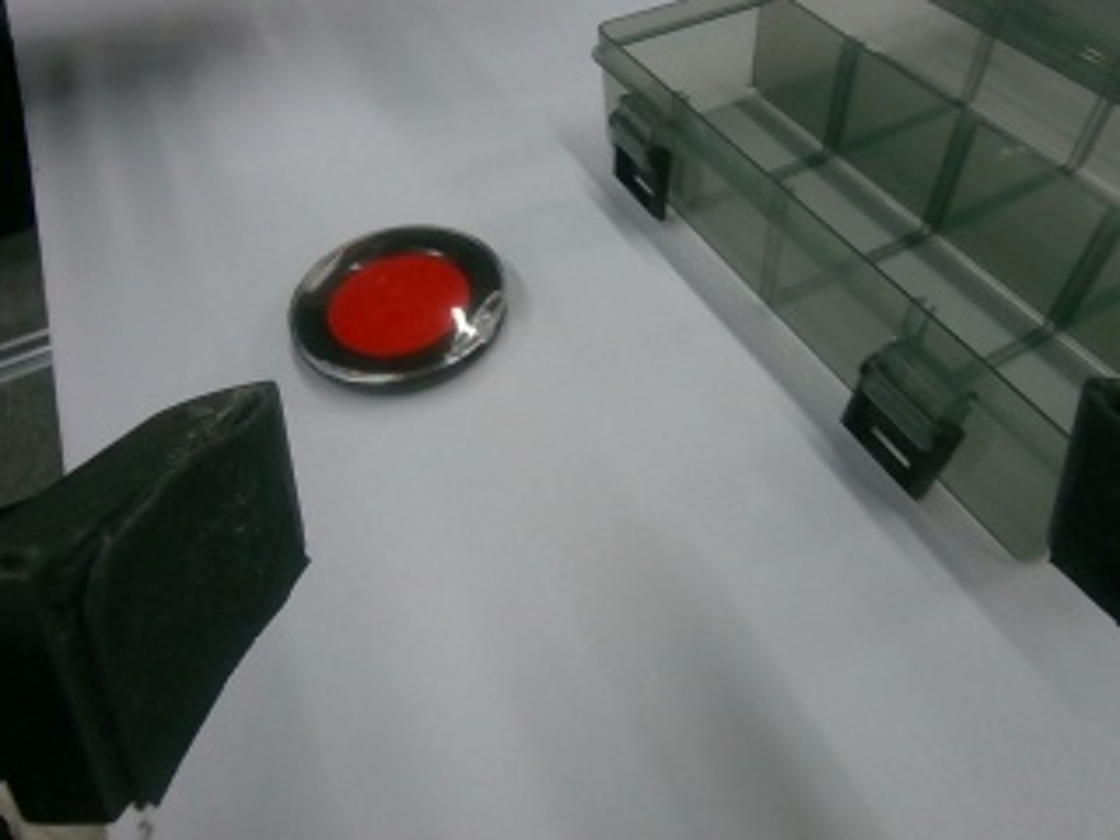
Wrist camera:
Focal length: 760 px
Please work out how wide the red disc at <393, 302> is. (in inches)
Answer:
1.6 in
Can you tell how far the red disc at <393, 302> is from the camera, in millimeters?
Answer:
217 mm
